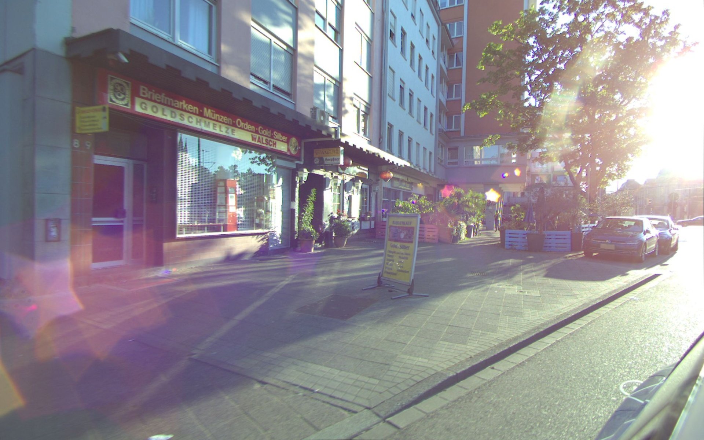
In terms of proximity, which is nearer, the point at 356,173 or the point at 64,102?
the point at 64,102

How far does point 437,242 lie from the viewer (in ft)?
53.1

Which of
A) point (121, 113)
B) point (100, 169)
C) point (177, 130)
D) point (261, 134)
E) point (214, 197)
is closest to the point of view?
point (121, 113)

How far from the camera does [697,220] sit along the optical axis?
5079 cm

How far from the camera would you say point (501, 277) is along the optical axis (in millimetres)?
8643

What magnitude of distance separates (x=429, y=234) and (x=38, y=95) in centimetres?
1460

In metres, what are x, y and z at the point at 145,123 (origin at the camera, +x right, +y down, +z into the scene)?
(-3.86, -1.70, 6.94)

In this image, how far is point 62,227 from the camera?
228 inches

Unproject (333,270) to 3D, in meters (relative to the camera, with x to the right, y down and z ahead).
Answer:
(-0.31, 1.22, 8.47)

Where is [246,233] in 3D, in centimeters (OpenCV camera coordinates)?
(-270, 45, 972)

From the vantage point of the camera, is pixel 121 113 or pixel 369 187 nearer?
pixel 121 113

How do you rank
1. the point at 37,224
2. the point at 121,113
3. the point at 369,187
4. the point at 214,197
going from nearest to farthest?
the point at 37,224, the point at 121,113, the point at 214,197, the point at 369,187

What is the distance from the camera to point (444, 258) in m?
11.4

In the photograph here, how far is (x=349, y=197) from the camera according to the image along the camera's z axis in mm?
15363

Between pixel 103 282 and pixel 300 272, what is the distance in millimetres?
3613

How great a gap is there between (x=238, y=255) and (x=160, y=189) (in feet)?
8.67

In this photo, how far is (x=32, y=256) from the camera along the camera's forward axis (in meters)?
5.54

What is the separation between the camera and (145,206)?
778 centimetres

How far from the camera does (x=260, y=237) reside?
33.6 ft

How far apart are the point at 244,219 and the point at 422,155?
55.7 feet

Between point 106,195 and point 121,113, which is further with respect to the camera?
point 106,195

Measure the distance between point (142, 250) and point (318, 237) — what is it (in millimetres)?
6564

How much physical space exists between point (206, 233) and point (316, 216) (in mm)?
5470
